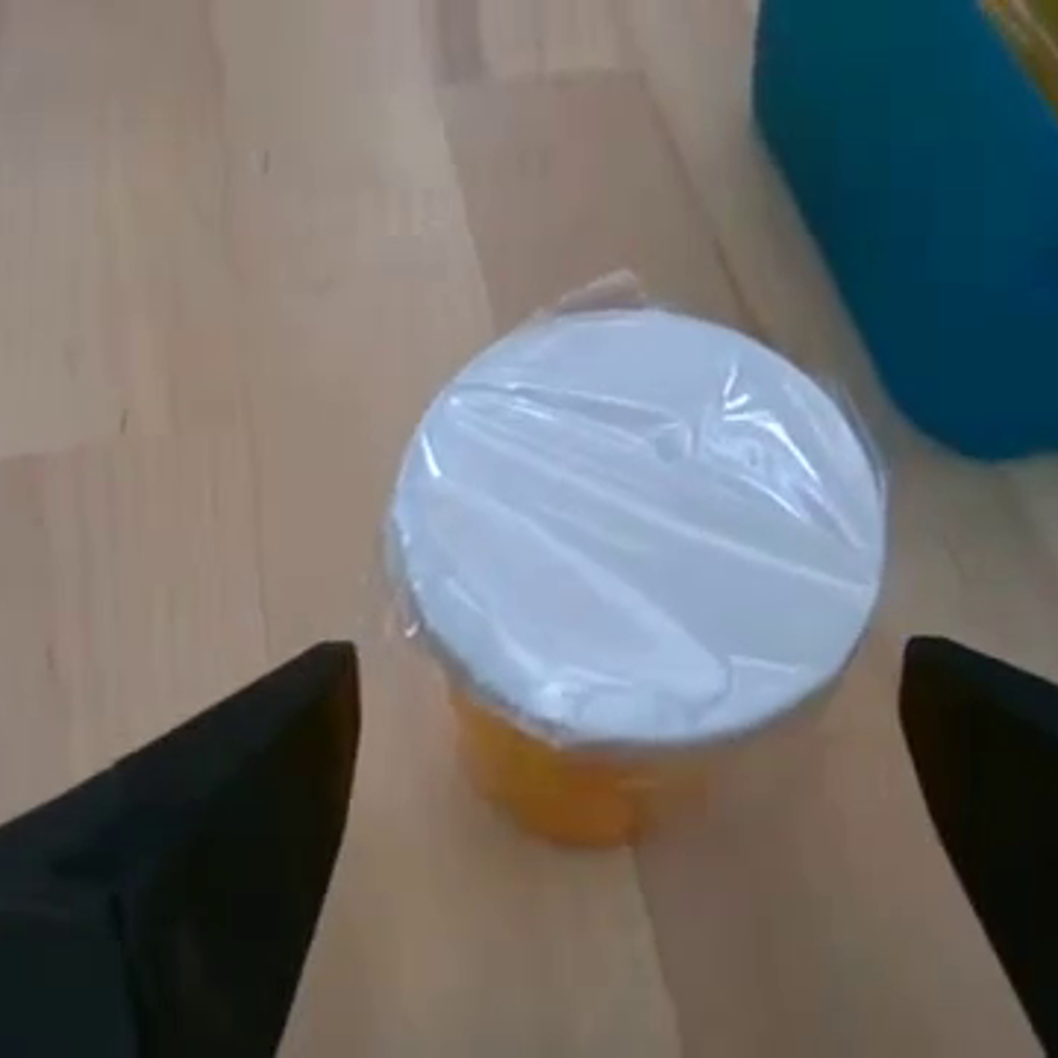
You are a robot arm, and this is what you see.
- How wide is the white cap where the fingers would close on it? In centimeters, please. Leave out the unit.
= 4.7
